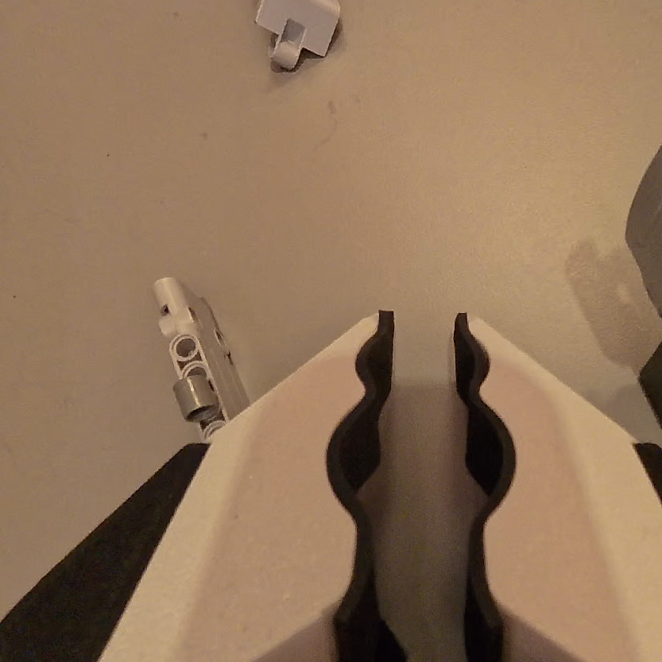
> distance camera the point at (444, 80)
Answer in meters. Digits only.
0.199
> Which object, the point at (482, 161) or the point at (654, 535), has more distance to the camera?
point at (482, 161)
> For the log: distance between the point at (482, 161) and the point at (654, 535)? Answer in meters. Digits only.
0.135
